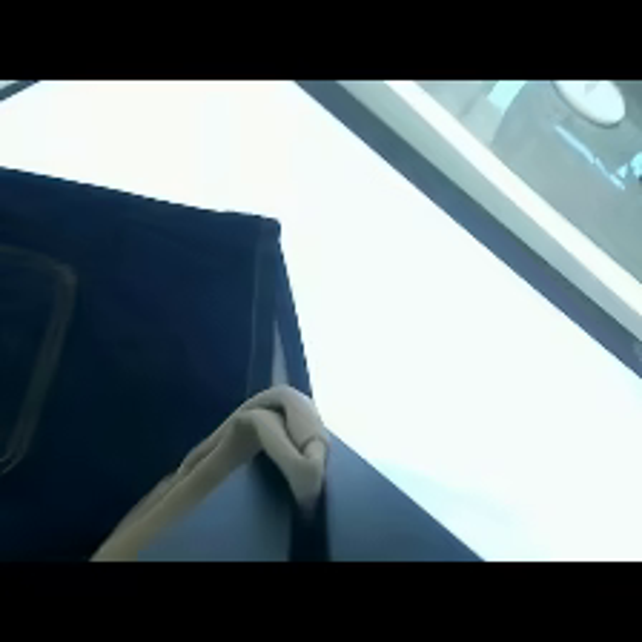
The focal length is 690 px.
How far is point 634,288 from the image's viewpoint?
26.31 inches

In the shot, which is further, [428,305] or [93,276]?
[428,305]

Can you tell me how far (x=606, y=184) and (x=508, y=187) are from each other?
154 millimetres

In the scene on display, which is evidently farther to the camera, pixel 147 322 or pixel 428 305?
pixel 428 305

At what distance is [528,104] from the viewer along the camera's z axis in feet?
2.517

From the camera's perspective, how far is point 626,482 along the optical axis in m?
0.541

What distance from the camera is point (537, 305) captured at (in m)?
0.610

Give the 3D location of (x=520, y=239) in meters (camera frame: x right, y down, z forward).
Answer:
(0.208, -0.088, 0.647)

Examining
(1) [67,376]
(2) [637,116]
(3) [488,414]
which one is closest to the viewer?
(1) [67,376]

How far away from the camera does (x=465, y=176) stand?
65.2 centimetres

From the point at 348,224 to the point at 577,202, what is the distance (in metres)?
0.286

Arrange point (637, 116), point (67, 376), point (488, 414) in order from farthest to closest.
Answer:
point (637, 116) > point (488, 414) > point (67, 376)

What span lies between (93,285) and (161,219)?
0.234 feet

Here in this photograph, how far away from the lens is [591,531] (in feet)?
1.647

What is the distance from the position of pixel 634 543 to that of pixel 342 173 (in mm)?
371

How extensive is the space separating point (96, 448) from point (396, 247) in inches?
12.52

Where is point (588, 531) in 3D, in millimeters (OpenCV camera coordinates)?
(211, 145, 501)

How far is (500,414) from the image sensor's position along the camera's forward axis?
526 mm

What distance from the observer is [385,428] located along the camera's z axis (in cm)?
47.6

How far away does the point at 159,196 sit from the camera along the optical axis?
49.8 centimetres

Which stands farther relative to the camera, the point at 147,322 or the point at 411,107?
the point at 411,107

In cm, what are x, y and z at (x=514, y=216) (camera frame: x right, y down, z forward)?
(20.5, -11.0, 65.4)

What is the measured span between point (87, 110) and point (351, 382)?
0.923ft
